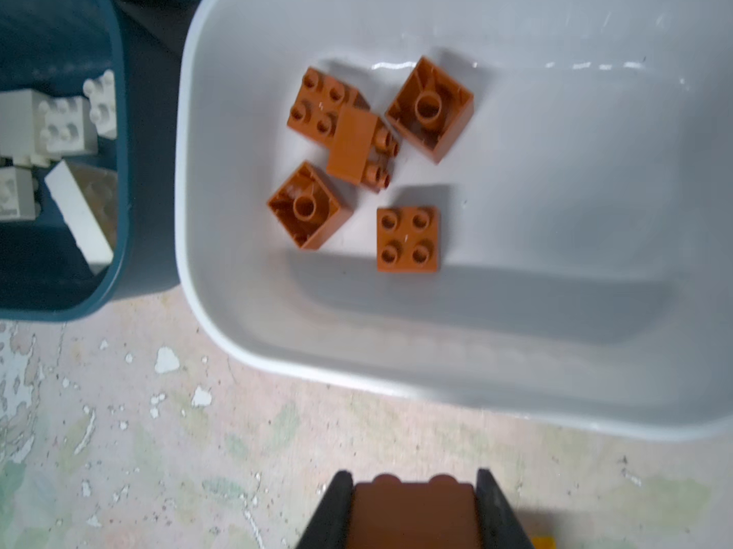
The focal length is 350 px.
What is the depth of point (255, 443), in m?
0.231
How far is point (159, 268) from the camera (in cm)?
19.4
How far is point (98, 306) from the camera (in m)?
0.170
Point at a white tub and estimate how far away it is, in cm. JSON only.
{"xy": [647, 185], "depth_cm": 17.2}
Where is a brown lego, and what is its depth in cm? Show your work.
Position in the image: (412, 539)
Edges: (348, 529), (479, 529)
Apparent size = 479 - 348 = 131 px
Physical size ~ 2.7 cm
Depth = focal length * physical size / apparent size = 350 * 2.7 / 131 = 7.2 cm
